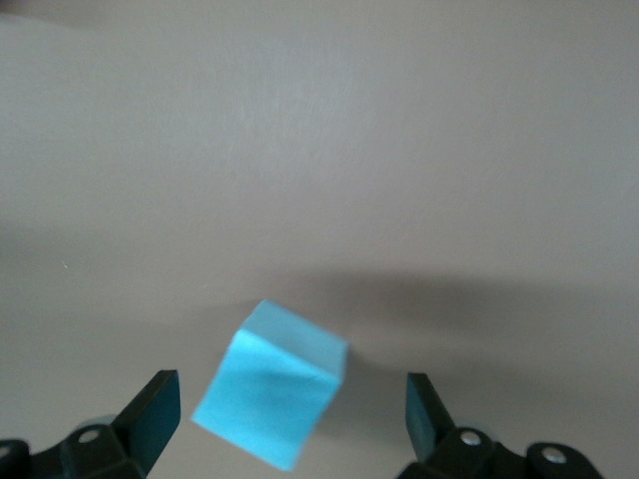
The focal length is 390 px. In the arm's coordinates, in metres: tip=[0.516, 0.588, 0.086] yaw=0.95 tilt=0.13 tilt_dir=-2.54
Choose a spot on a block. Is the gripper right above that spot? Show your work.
Block: pixel (278, 378)
Going straight down, the gripper lands at: (322, 319)
Offset right in the picture ≈ -0.017 m
Offset up in the picture ≈ -0.016 m
Picture right, in the arm's axes = (cos(yaw), sin(yaw)) = (cos(0.95), sin(0.95)) = (0.582, 0.813)
Picture up, in the arm's axes = (-sin(yaw), cos(yaw)) = (-0.813, 0.582)
Move = offset right · picture right + offset up · picture up = -0.017 · (0.582, 0.813) + (-0.016) · (-0.813, 0.582) = (0.003, -0.023) m
Goal = tip + move = (0.516, 0.588) + (0.003, -0.023) = (0.519, 0.565) m
Length of the move = √(0.003² + (-0.023)²) = 0.023 m
Lined up (within 0.02 m)? 0.023 ≥ 0.02, so no
